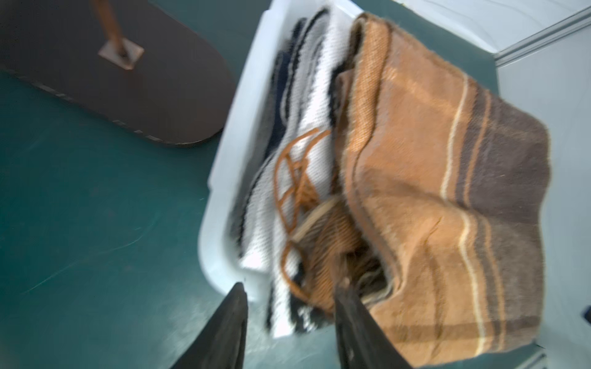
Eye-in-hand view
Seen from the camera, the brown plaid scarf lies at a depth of 0.184 m.
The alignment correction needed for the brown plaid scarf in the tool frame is 0.135 m to the right and 0.013 m up.
